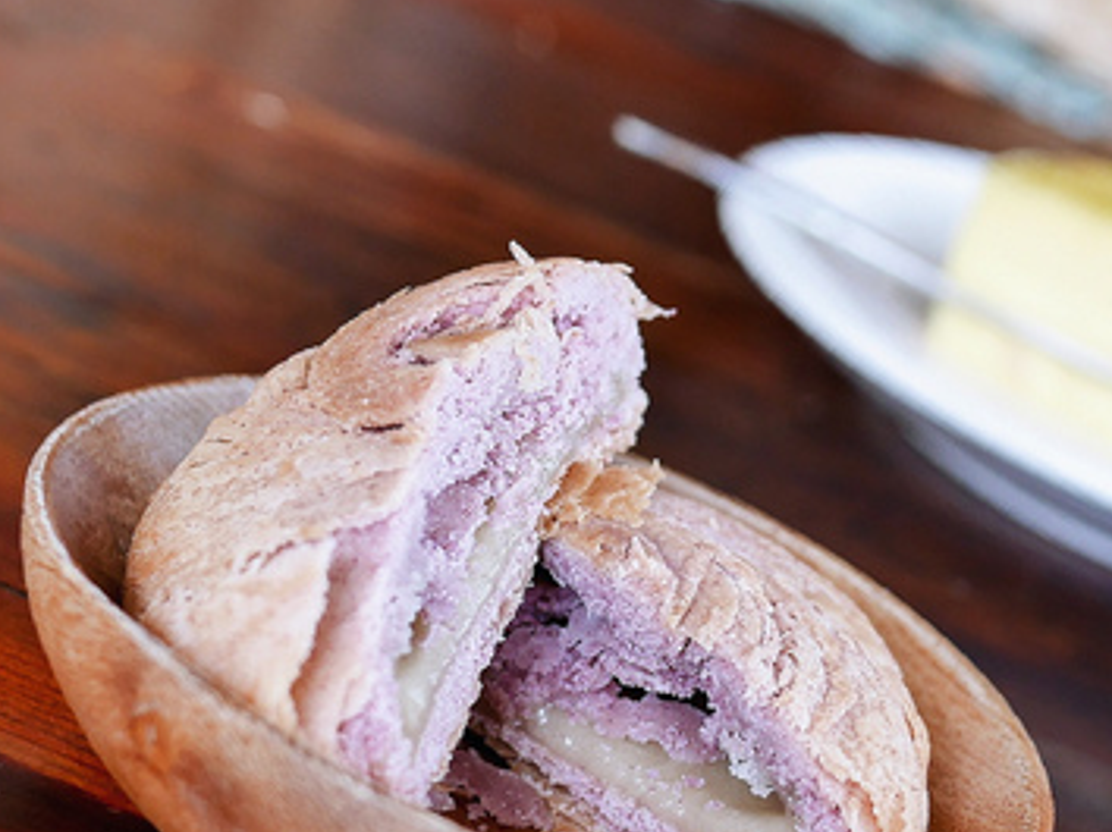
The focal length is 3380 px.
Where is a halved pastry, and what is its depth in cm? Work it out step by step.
Position in the image: (394, 510)
Opposite edges: (230, 692), (601, 265)
Size in pixels = √((601 - 230)² + (692 - 265)²) = 566 px
Physical size ≈ 6.3 cm
Depth = focal length · physical size / size in pixels = 3380 · 6.3 / 566 = 37.6 cm
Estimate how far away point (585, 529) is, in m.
0.392
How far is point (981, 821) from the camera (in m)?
0.399
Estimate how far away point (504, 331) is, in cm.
38.8
